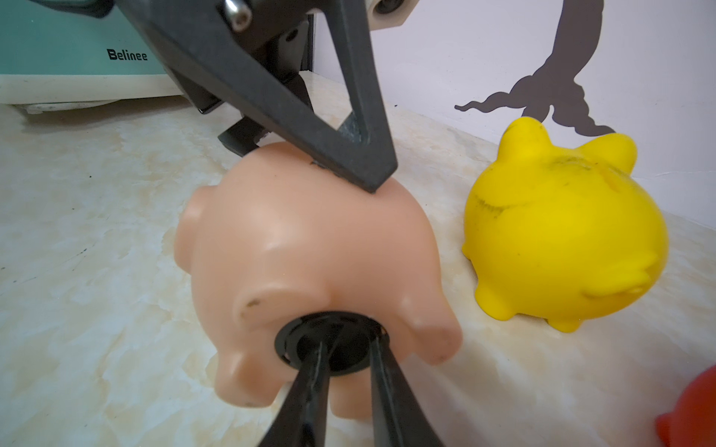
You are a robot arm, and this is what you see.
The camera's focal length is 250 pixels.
the plug at [286, 340] sideways distance from gripper = Left by 0.022 m.
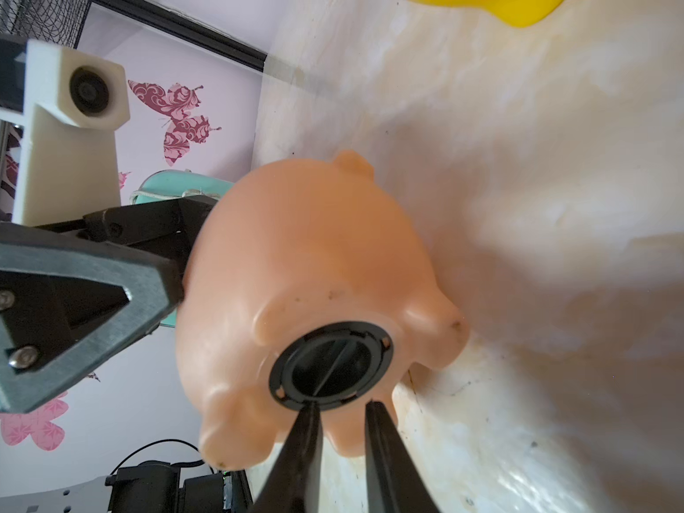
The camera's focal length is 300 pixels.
the piggy bank at [309, 274] sideways distance from gripper = Left by 0.009 m.
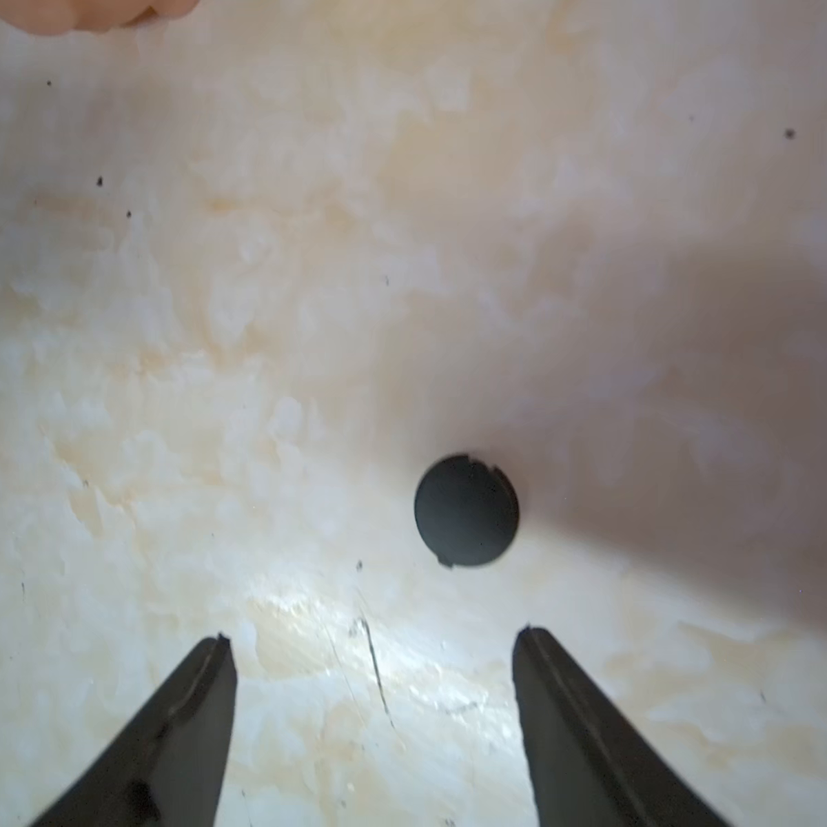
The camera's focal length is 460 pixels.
the black round plug at [468, 511] sideways distance from gripper = Right by 0.031 m.
